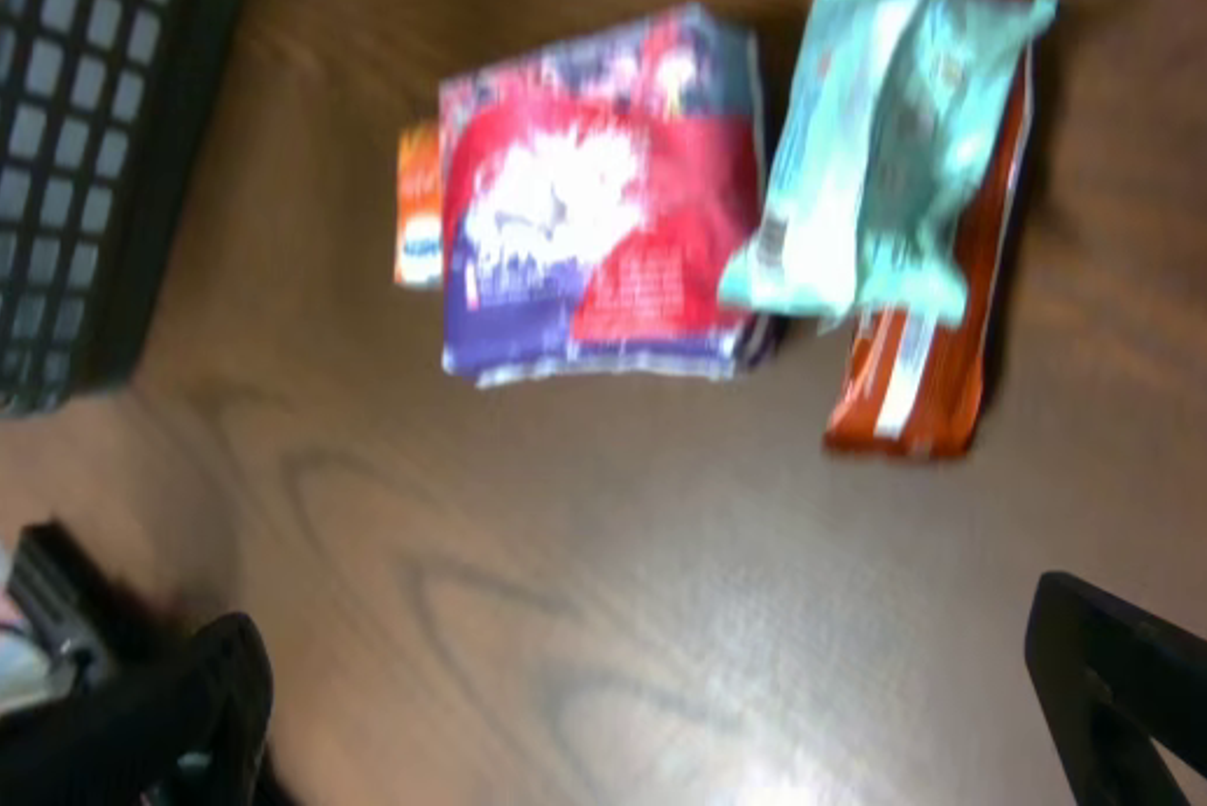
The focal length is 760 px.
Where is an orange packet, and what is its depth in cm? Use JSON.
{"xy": [421, 178], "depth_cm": 34.5}
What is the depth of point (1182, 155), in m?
0.233
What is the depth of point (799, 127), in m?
0.234
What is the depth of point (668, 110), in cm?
25.9
